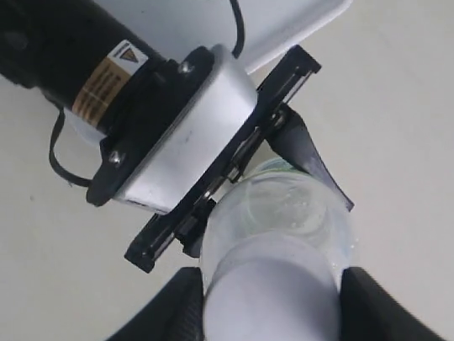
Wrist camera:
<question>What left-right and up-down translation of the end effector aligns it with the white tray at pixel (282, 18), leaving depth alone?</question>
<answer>0.01 metres to the right, 0.08 metres up</answer>
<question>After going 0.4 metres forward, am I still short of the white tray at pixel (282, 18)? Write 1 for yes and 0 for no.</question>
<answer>0</answer>
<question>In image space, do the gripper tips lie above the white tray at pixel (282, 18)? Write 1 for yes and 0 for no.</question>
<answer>0</answer>
